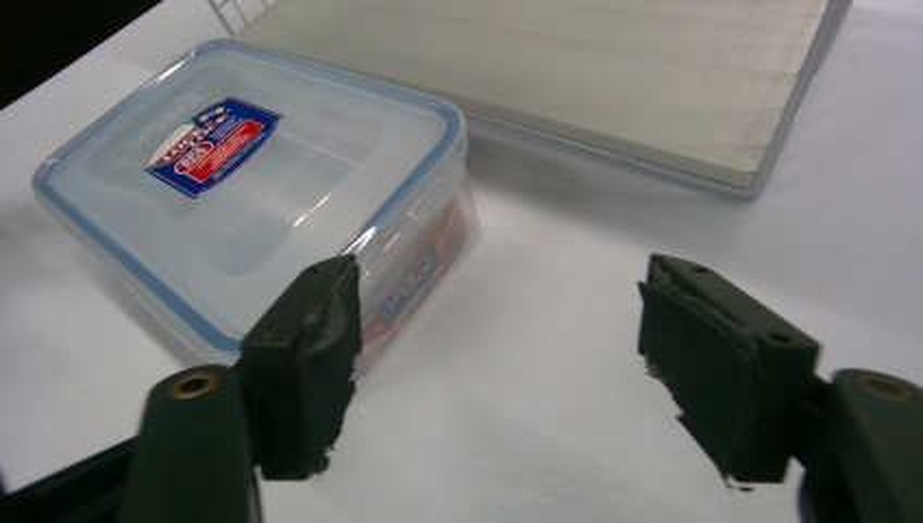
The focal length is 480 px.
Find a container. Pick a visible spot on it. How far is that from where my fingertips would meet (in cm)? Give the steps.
Where the fingertips would meet: pixel (498, 288), depth ≈ 11.2 cm
Container: pixel (271, 164), depth ≈ 19.1 cm
Forward = object depth - fingertip depth = 19.1 - 11.2 = 7.9 cm
Right of the fingertips ≈ -8.5 cm
Down from the fingertips ≈ -4.6 cm
Straight-line distance = √(forward² + right² + down²) = √(7.9² + (-8.5)² + (-4.6)²) = 12.5 cm
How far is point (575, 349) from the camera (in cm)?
19.5
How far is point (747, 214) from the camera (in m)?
0.209
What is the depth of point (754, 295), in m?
0.189
